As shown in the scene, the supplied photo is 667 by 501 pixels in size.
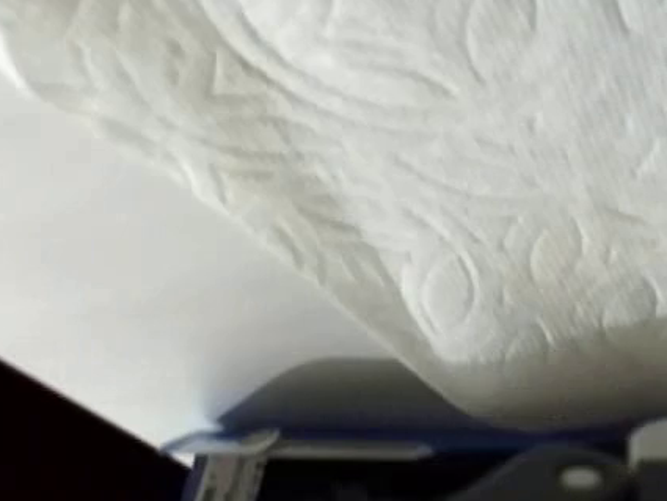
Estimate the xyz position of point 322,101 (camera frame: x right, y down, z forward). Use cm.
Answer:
(-0.1, -2.5, 19.8)

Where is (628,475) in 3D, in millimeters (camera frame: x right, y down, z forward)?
(31, 24, 118)

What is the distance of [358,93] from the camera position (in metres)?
0.194

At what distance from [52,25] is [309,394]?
123 mm

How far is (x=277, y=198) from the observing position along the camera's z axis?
223 millimetres

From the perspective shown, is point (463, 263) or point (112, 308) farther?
point (112, 308)

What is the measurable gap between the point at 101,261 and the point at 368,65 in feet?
0.301

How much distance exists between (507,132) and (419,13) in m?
0.029

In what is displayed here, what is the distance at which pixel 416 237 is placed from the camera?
22.5 cm

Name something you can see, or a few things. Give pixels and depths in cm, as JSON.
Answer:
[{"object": "textured paper towel", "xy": [507, 55], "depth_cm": 17.8}]

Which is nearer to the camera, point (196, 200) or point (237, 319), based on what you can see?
point (196, 200)

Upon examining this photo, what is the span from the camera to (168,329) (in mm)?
275

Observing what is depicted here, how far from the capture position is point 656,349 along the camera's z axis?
24.1 centimetres

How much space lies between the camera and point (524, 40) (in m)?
0.175

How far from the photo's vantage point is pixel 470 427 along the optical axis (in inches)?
11.23

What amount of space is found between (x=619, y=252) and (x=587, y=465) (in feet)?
0.337

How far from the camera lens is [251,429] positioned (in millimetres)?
313

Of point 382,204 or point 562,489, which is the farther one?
point 382,204
